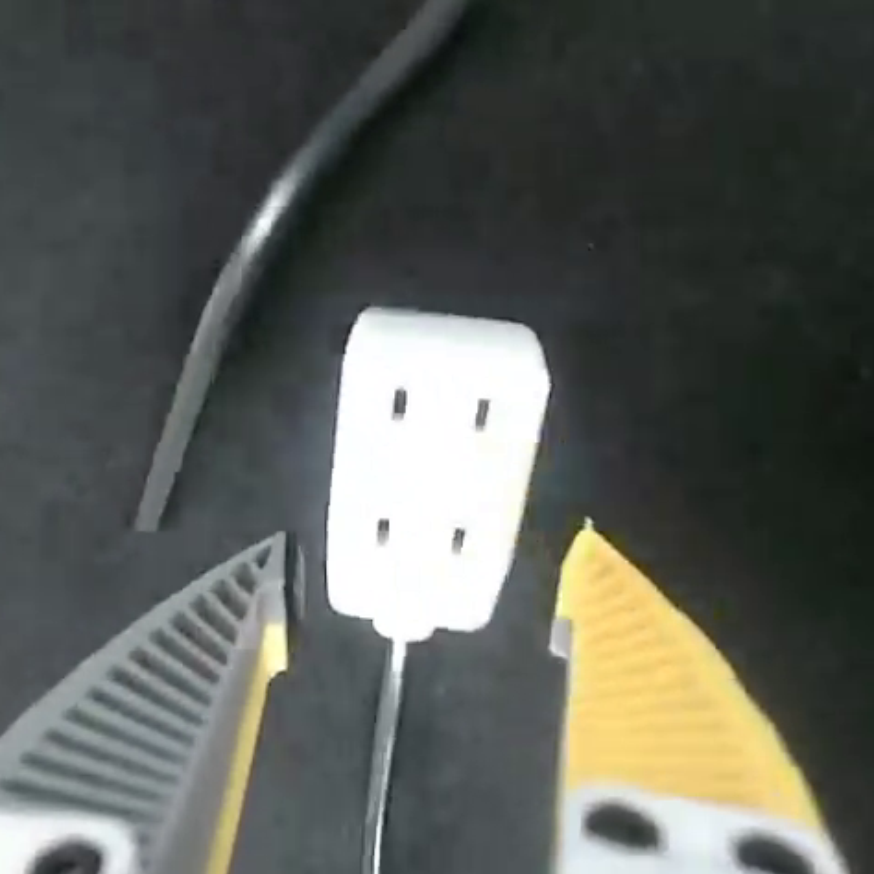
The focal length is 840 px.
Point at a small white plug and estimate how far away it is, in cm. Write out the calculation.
Position in the image: (443, 395)
Edge pixels: (333, 467), (525, 489)
Size in the image = √((525 - 333)² + (489 - 467)²) = 193 px
Real size ≈ 2.8 cm
Distance = focal length × real size / size in the image = 840 × 2.8 / 193 = 12.2 cm
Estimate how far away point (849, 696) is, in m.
0.17
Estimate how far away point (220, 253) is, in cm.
14.5
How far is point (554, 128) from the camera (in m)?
0.13
